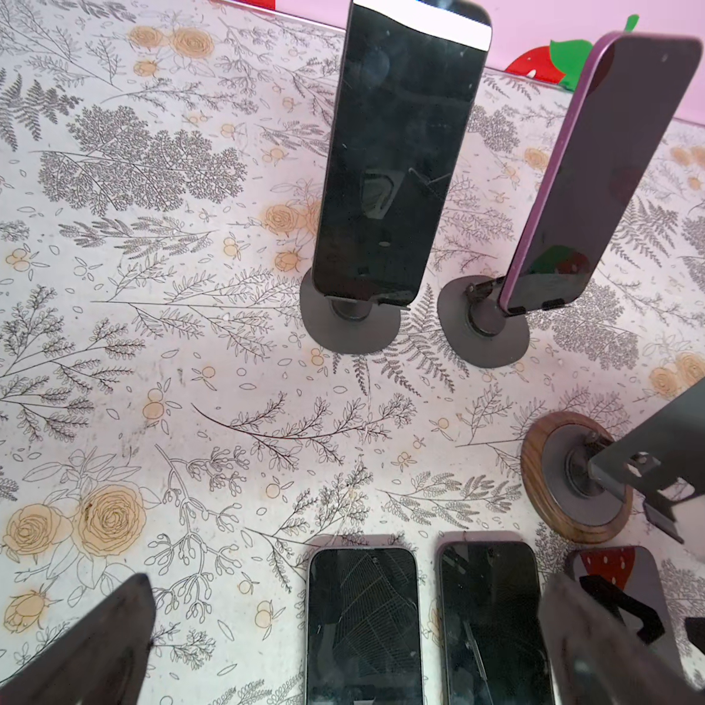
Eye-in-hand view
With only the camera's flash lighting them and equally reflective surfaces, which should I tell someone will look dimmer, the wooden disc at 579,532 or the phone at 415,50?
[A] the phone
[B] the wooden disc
B
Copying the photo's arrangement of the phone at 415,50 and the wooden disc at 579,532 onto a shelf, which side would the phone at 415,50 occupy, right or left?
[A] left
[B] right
A
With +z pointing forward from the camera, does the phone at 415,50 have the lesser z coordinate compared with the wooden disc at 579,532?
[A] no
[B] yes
B
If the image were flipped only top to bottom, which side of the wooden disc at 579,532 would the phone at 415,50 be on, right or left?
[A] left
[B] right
A
